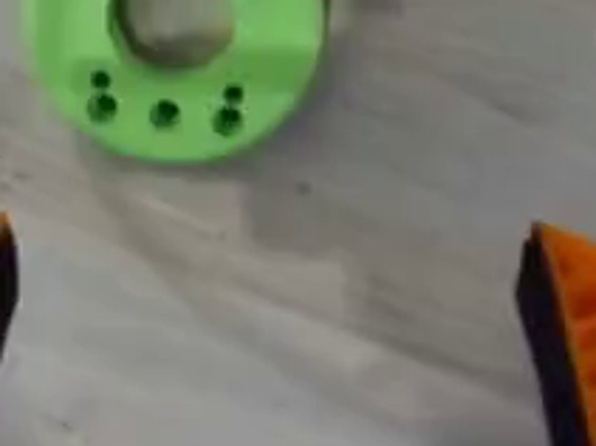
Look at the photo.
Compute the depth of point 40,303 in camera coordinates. About 35.5 cm
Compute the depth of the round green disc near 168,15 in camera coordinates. About 31.7 cm
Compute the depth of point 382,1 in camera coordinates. About 31.6 cm
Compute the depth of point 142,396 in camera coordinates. About 36.8 cm
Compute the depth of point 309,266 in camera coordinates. About 34.8 cm
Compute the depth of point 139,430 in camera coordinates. About 37.3 cm
